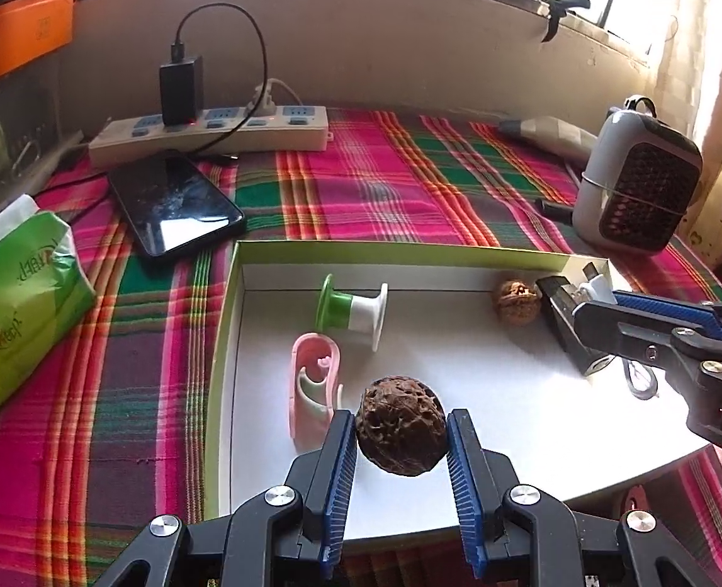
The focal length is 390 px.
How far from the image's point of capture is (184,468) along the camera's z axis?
0.469 feet

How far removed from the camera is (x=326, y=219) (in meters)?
0.278

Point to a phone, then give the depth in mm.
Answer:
[174,206], 260 mm

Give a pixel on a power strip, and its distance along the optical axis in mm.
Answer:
(212, 131), 332 mm

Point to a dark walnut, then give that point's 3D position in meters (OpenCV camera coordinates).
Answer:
(399,433), at (0.010, 0.039, 0.103)

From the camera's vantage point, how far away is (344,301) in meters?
0.185

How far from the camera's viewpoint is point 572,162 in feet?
1.477

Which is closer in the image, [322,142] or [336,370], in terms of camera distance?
[336,370]

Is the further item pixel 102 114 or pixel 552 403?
pixel 102 114

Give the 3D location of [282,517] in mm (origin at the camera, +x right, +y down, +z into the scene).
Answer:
(-17, 45, 69)

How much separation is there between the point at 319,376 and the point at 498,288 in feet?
0.384

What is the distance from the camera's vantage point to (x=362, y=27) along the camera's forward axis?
427mm

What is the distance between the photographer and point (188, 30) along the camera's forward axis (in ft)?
1.236

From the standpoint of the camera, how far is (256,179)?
1.016ft

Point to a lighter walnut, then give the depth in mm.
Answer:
(517,301), 208 mm

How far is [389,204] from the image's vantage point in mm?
303

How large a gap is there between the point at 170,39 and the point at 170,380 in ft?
1.470

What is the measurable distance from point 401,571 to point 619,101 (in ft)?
2.514

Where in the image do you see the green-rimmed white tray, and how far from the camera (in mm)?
(225, 373), 156 mm

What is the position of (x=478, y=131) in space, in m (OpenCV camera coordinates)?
(0.157, -0.227, 0.489)

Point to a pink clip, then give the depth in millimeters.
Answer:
(314, 383), 163 millimeters

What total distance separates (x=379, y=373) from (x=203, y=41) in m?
0.471

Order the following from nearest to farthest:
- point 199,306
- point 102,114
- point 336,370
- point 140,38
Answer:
point 336,370, point 199,306, point 140,38, point 102,114
